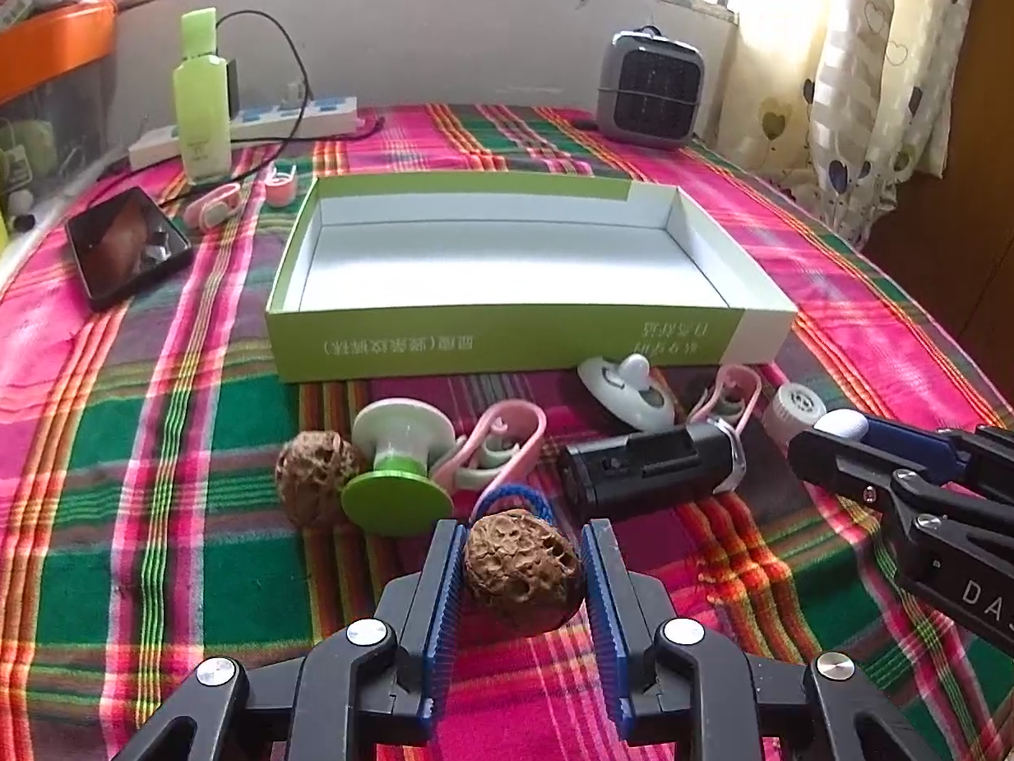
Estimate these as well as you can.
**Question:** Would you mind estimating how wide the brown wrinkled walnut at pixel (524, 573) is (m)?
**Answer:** 0.029

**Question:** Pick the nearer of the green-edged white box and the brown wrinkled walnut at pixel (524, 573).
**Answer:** brown wrinkled walnut

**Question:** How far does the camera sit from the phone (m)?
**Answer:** 0.243

